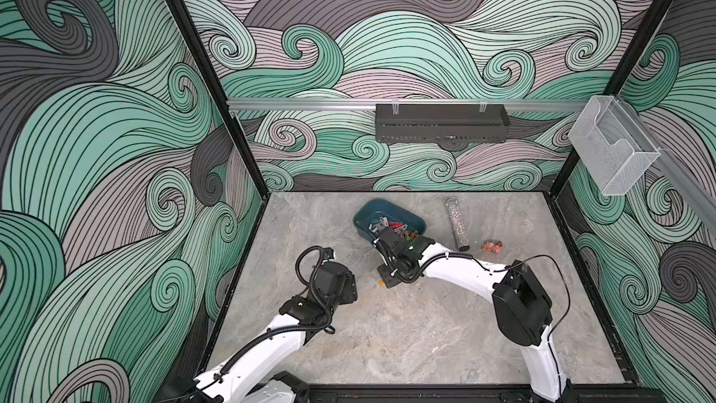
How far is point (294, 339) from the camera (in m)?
0.55
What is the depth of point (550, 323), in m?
0.57
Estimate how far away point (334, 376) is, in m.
0.80
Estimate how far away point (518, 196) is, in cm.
122.8
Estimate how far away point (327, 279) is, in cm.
63.2
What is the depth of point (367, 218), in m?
1.13
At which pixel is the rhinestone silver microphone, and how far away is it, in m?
(452, 203), 1.144 m
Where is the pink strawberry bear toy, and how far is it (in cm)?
(496, 246), 102.3 cm
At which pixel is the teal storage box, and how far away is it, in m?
(367, 210), 1.104 m
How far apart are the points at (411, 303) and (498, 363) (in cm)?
28.6
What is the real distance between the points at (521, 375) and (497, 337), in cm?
10.7
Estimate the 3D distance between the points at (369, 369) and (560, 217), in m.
0.93
